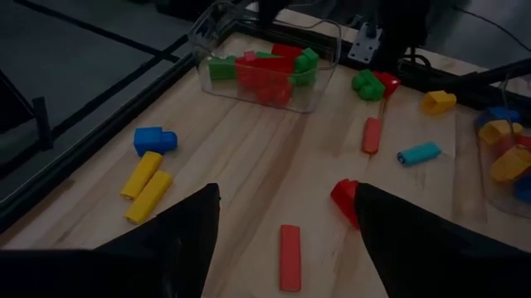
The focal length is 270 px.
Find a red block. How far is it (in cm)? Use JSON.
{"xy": [290, 231], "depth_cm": 34.3}
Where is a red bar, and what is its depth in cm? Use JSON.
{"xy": [373, 123], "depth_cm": 48.1}
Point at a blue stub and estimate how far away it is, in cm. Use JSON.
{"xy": [426, 151], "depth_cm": 44.8}
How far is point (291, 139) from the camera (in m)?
0.46
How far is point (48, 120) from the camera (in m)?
1.51
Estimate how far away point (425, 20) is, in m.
0.50
